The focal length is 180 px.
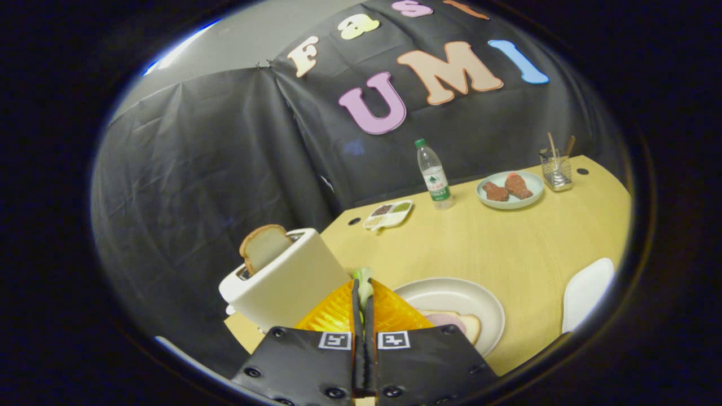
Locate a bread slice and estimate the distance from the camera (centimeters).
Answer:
(264, 246), 27.0 centimeters

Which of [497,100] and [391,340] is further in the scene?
[497,100]

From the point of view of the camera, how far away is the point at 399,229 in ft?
1.822

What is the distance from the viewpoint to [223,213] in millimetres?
641

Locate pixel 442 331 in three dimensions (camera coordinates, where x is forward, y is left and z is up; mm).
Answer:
(62, -35, -64)

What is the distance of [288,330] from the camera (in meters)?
0.063

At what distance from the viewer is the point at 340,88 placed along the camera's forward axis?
788mm

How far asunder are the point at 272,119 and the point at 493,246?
122.9cm

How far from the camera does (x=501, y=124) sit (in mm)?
540

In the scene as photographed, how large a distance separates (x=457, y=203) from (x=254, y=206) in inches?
33.90

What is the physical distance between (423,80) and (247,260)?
93.5cm

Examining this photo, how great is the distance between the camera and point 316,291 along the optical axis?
29.5 cm

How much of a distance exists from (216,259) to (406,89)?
119.4cm

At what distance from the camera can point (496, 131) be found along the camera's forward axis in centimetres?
57.2

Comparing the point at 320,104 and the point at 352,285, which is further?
the point at 320,104

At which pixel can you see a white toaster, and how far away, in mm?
[285,282], 252 mm

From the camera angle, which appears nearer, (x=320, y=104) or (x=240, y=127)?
(x=240, y=127)

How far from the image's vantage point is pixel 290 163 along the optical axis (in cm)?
95.0

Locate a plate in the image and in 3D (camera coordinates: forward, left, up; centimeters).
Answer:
[457, 296], at (23.1, -13.9, -15.2)

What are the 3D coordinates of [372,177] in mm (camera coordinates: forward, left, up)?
(1005, -33, 205)
